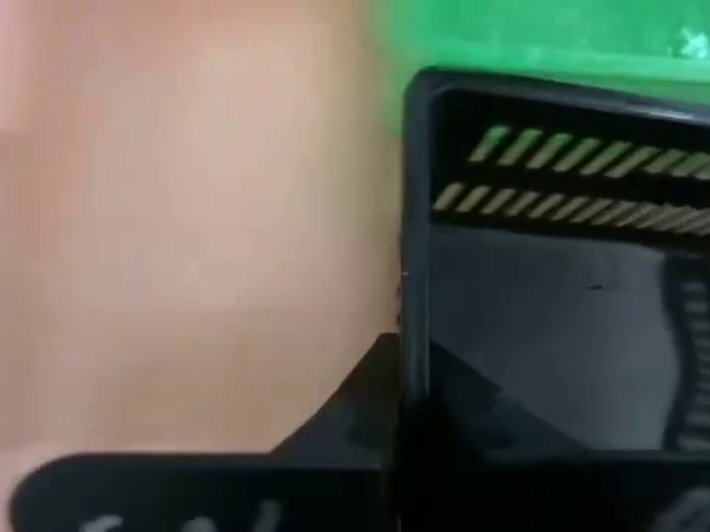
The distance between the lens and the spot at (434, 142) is 4.3 in.
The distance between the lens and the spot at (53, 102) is 5.2 in.
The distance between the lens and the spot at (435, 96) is 3.8 in.
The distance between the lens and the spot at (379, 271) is 5.5 in.
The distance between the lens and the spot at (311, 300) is 5.3 in.
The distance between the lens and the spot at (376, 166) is 5.7 in.
